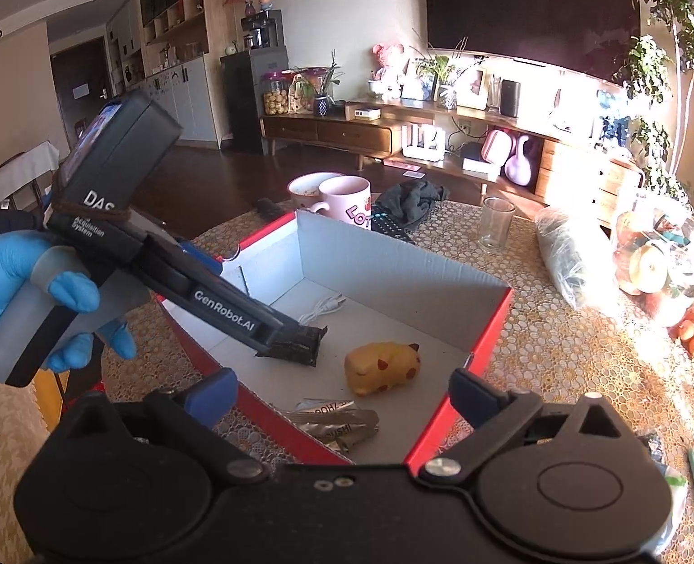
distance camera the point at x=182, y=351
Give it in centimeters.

38.3

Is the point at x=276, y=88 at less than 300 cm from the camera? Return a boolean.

True

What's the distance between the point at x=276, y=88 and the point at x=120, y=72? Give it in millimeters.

3690

